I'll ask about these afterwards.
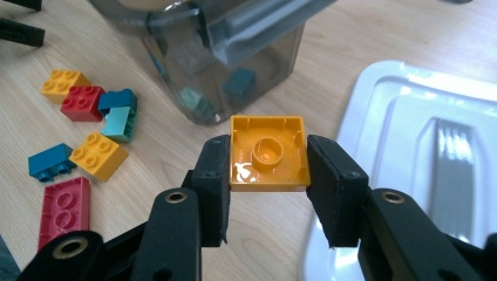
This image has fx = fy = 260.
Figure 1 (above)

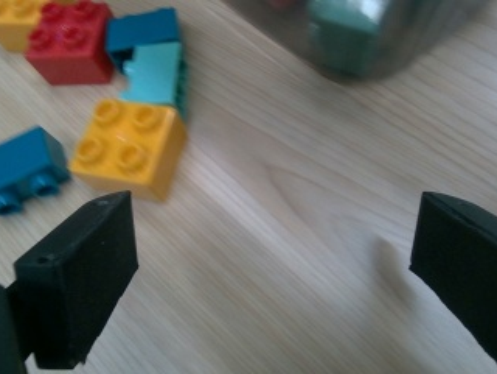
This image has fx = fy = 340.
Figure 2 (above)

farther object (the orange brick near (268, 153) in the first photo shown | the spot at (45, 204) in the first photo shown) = spot at (45, 204) in the first photo shown
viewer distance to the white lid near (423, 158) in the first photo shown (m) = 0.206
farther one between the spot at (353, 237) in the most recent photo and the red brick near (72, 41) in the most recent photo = red brick near (72, 41) in the most recent photo
